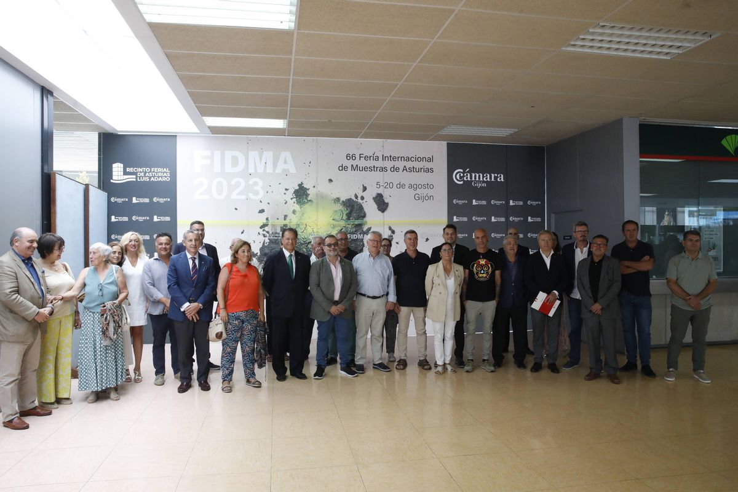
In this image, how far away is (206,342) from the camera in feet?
17.0

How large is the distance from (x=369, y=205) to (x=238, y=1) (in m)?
4.88

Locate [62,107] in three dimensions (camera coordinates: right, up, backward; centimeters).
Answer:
(-398, 180, -642)

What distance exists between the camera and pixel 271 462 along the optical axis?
131 inches

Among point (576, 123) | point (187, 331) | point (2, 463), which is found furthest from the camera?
point (576, 123)

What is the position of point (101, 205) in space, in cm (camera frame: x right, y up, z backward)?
(-398, 61, -735)

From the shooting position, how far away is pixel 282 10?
3.83 m

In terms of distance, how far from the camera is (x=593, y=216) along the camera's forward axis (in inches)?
296

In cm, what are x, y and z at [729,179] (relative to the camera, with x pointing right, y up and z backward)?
(555, 102, -759)

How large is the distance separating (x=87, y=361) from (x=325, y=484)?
293 centimetres

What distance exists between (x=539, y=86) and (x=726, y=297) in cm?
469

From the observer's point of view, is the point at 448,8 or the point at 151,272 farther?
the point at 151,272

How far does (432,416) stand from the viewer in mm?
4230

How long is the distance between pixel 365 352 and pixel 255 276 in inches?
61.9

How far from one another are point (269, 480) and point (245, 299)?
230cm

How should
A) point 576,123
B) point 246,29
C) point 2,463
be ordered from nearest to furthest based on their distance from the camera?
point 2,463, point 246,29, point 576,123

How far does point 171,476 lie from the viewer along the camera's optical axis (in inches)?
123

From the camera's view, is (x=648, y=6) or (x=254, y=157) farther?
(x=254, y=157)

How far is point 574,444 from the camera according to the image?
3.62 metres

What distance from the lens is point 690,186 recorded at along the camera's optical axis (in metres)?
7.40

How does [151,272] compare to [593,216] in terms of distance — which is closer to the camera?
[151,272]

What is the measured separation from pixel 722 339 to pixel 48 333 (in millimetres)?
8737

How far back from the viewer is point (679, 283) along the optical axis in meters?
5.47
